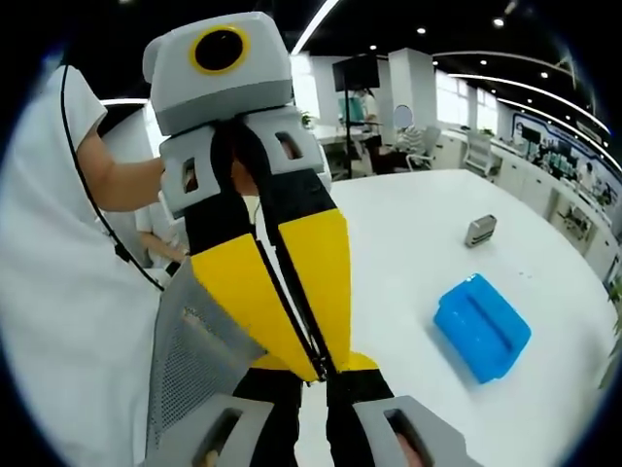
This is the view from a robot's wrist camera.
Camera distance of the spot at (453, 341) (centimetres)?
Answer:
24.1 centimetres
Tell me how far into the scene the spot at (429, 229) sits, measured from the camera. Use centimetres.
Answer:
48.2 centimetres
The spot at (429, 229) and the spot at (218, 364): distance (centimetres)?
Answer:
54.6 centimetres
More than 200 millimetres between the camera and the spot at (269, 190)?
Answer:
no
